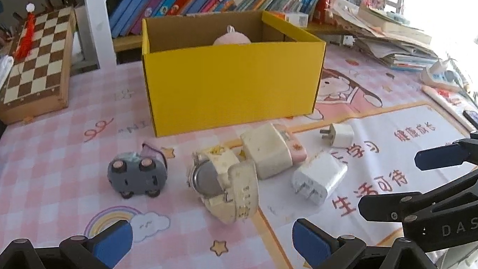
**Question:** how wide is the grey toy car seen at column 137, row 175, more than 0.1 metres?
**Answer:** no

